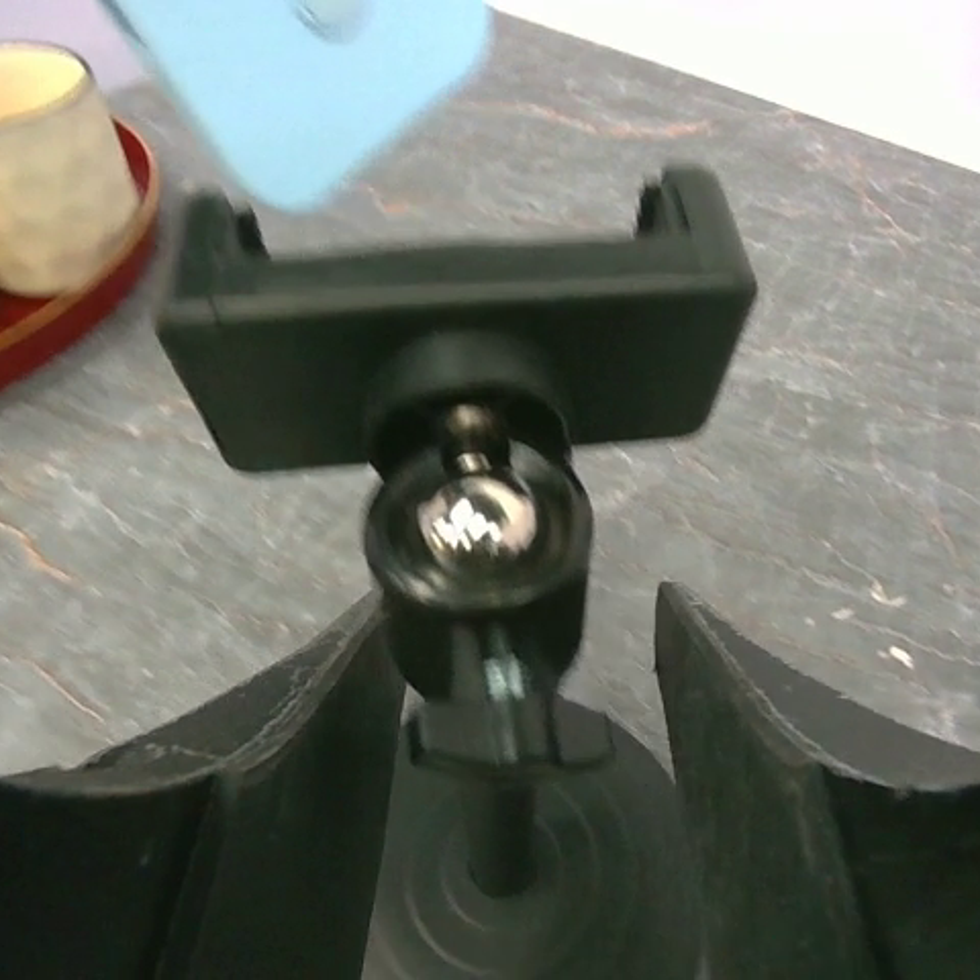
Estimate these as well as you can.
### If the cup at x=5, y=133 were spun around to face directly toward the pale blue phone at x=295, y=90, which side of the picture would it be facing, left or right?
right

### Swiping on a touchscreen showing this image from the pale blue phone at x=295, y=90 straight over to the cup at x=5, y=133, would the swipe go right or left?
left

